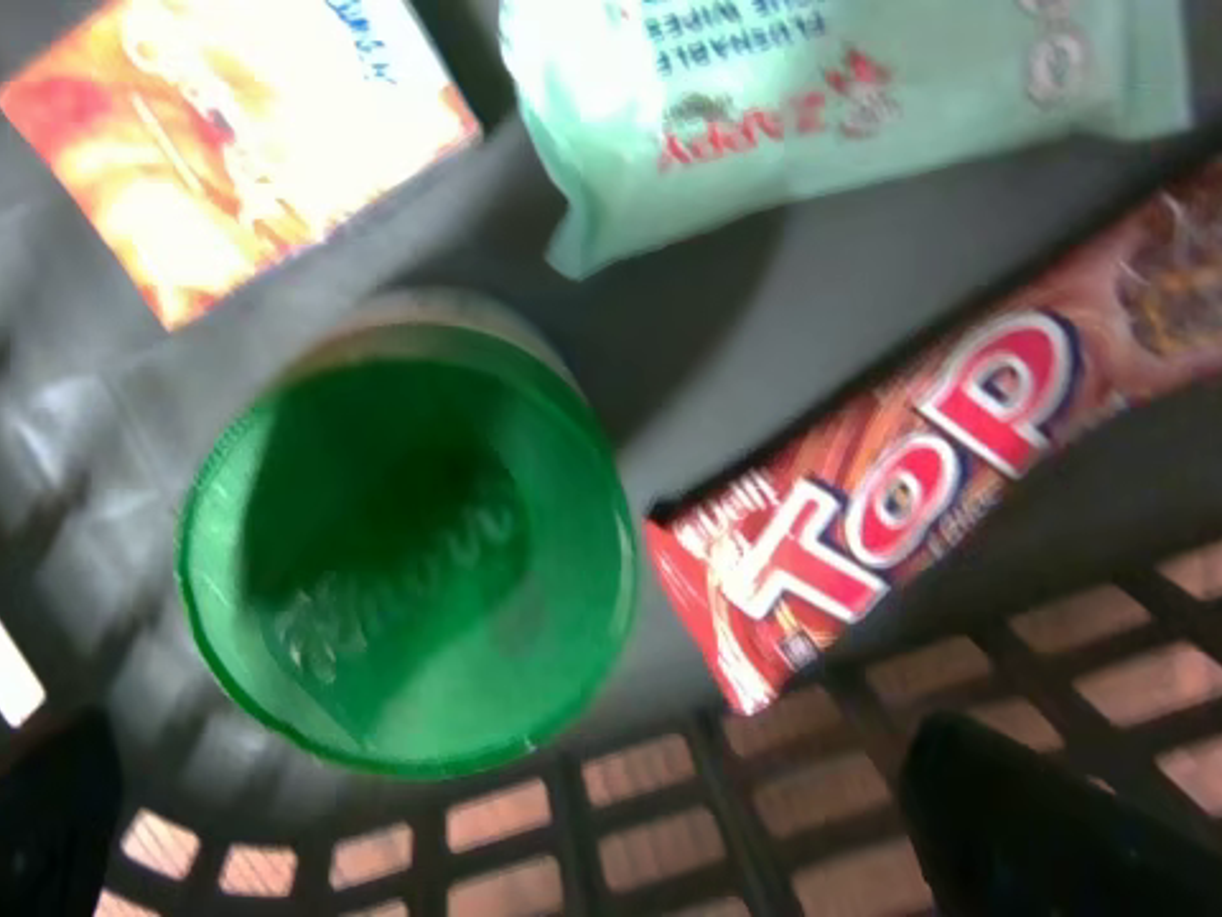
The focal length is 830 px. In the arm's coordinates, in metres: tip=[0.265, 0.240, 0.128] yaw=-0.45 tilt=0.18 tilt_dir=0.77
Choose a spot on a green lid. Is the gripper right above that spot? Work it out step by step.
Green lid: at (406, 556)
Going straight down, the gripper lands at: (488, 642)
Error right in the picture ≈ -0.012 m
Error up in the picture ≈ 0.013 m
Picture right, in the arm's axes = (cos(yaw), sin(yaw)) = (cos(-0.45), sin(-0.45)) = (0.900, -0.435)
Picture up, in the arm's axes = (-sin(yaw), cos(yaw)) = (0.435, 0.900)
Move = error right * picture right + error up * picture up = -0.012 * (0.900, -0.435) + 0.013 * (0.435, 0.900) = (-0.005, 0.017) m
Goal = tip + move = (0.265, 0.240) + (-0.005, 0.017) = (0.260, 0.257) m
Distance to move = sqrt((-0.005)^2 + 0.017^2) = 0.018 m
Lined up (within 0.02 m)? 0.018 < 0.02, so yes
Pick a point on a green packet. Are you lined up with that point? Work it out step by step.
Green packet: at (716, 110)
Going straight down, the gripper lands at: (488, 642)
Error right in the picture ≈ 0.045 m
Error up in the picture ≈ 0.079 m
Picture right, in the arm's axes = (cos(yaw), sin(yaw)) = (cos(-0.45), sin(-0.45)) = (0.900, -0.435)
Picture up, in the arm's axes = (-sin(yaw), cos(yaw)) = (0.435, 0.900)
Move = error right * picture right + error up * picture up = 0.045 * (0.900, -0.435) + 0.079 * (0.435, 0.900) = (0.075, 0.052) m
Goal = tip + move = (0.265, 0.240) + (0.075, 0.052) = (0.340, 0.292) m
Distance to move = sqrt(0.075^2 + 0.052^2) = 0.091 m
Lined up (within 0.02 m)? 0.091 >= 0.02, so no
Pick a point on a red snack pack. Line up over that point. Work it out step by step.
Red snack pack: at (1179, 294)
Going straight down, the gripper lands at: (488, 642)
Error right in the picture ≈ 0.150 m
Error up in the picture ≈ 0.044 m
Picture right, in the arm's axes = (cos(yaw), sin(yaw)) = (cos(-0.45), sin(-0.45)) = (0.900, -0.435)
Picture up, in the arm's axes = (-sin(yaw), cos(yaw)) = (0.435, 0.900)
Move = error right * picture right + error up * picture up = 0.150 * (0.900, -0.435) + 0.044 * (0.435, 0.900) = (0.154, -0.026) m
Goal = tip + move = (0.265, 0.240) + (0.154, -0.026) = (0.419, 0.214) m
Distance to move = sqrt(0.154^2 + (-0.026)^2) = 0.156 m
Lined up to begin with (within 0.02 m)? 0.156 >= 0.02, so no
